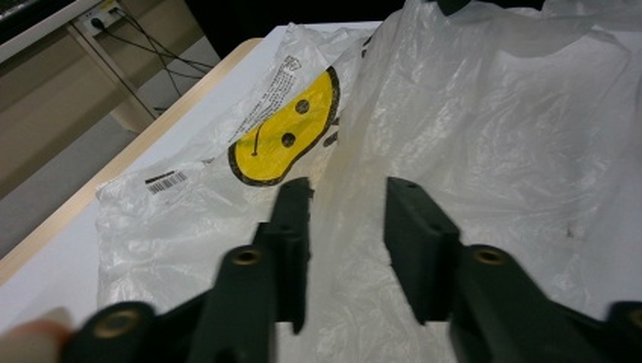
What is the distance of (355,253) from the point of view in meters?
0.236

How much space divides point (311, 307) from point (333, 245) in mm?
47

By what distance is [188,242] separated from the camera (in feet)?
0.966

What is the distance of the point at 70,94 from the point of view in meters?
1.344

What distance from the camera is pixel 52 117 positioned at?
1318mm

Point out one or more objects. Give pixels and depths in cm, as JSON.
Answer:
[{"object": "plastic bag", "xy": [483, 136], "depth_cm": 26.6}]

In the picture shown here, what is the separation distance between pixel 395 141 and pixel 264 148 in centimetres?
11.5

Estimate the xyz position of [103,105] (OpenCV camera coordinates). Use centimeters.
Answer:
(-96.4, -33.9, 145.3)

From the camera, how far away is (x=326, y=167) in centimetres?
28.6

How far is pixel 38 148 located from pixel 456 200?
1645 mm

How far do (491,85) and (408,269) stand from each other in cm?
27.1

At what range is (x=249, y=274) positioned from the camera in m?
0.065

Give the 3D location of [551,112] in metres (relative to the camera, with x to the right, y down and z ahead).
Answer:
(0.185, -0.054, 0.259)

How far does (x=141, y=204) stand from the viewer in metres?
0.330

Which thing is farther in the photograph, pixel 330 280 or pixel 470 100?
pixel 470 100

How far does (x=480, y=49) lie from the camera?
1.029 ft

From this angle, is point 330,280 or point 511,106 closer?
point 330,280

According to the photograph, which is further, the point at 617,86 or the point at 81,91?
the point at 81,91
